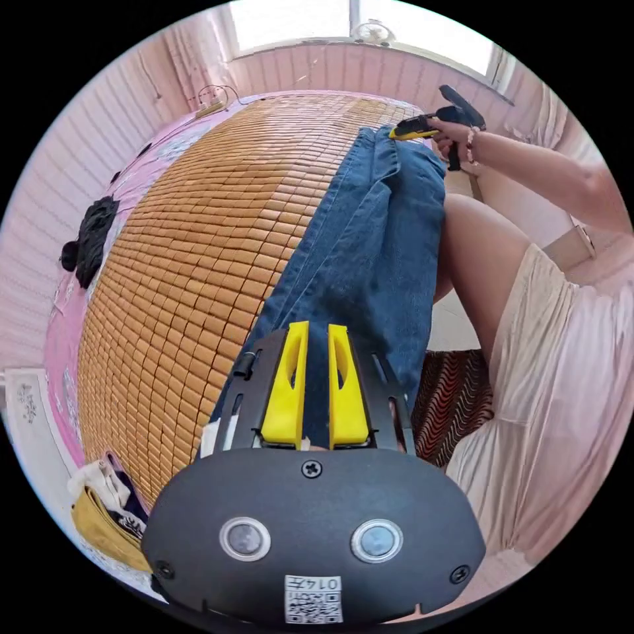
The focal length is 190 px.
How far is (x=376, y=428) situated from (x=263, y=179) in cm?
49.4

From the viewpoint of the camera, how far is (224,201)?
0.338m

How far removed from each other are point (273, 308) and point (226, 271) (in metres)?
0.126

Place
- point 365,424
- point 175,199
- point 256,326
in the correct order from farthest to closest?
point 175,199 > point 256,326 > point 365,424

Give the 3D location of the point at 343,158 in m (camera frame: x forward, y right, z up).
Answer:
(0.343, 0.060, 0.400)

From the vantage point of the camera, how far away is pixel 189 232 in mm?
327

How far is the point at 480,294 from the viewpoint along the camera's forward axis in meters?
0.256

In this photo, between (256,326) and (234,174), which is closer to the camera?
(256,326)

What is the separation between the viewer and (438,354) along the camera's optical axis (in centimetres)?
48.3

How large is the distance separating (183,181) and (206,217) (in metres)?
0.251

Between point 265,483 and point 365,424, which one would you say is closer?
point 265,483

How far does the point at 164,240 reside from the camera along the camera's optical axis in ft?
1.078

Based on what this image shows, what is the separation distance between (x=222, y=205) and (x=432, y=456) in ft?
2.502

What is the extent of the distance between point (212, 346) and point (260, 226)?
229 millimetres

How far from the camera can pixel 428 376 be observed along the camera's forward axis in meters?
0.494

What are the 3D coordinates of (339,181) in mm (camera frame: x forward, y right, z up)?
(316, 41, 293)

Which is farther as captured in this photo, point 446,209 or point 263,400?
point 446,209

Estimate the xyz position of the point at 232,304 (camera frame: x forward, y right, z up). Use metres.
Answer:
(0.280, -0.140, 0.030)

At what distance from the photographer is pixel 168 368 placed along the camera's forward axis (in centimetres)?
26.7

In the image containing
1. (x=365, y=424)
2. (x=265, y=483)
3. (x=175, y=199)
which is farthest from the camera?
(x=175, y=199)

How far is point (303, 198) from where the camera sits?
319 mm

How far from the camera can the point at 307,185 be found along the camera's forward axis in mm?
327

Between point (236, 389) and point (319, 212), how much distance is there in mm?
326
